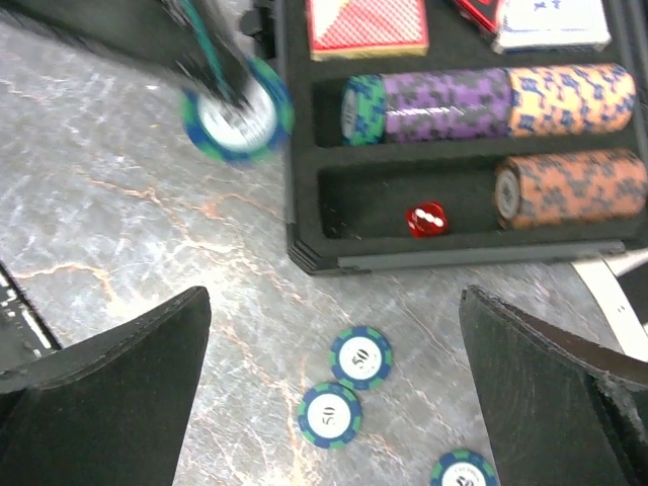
is the teal chip at [238, 113] behind the open case at [479, 261] depth-wise
Answer yes or no.
No
What's the depth to the point at [469, 116]?
Along the camera's viewing axis, the point at [469, 116] is 23.0 cm out.
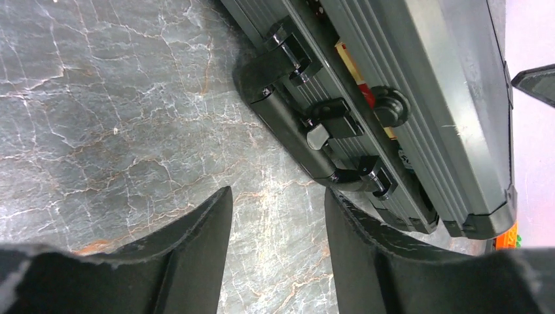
is the lid at [419, 78] behind the point at [284, 274] depth-wise
Answer yes or no.
No
What's the depth to the point at [220, 249]?
Along the camera's viewing axis, the point at [220, 249] is 11.2 cm out.
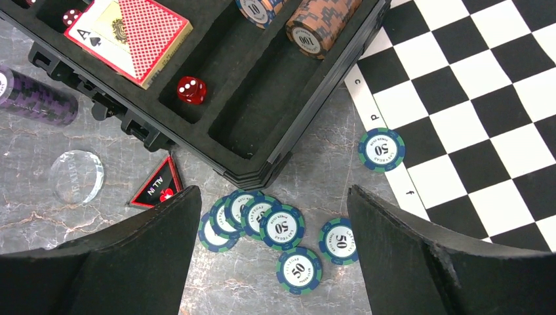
What's the depth to the red deck at [131, 32]?
Along the camera's viewing axis, the red deck at [131, 32] is 22.9 cm out.
